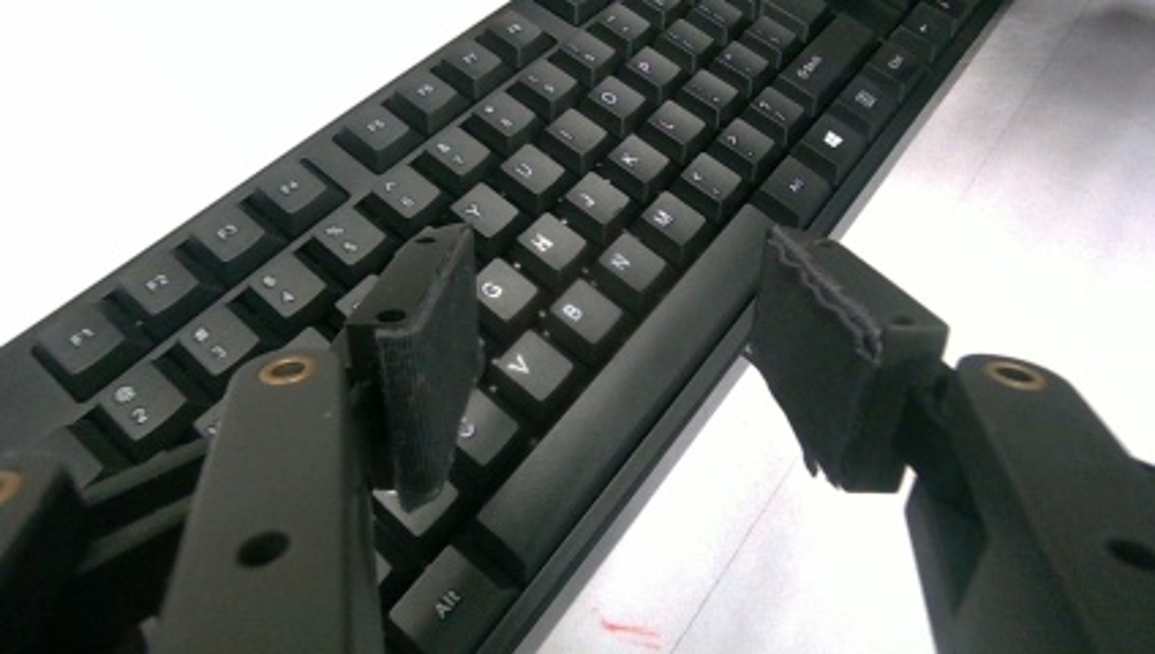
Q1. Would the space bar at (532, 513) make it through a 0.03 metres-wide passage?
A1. Yep

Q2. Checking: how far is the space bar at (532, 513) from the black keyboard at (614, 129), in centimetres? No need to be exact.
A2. 11

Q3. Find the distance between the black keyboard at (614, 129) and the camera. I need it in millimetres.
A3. 174

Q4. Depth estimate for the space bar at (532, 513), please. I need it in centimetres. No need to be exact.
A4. 12

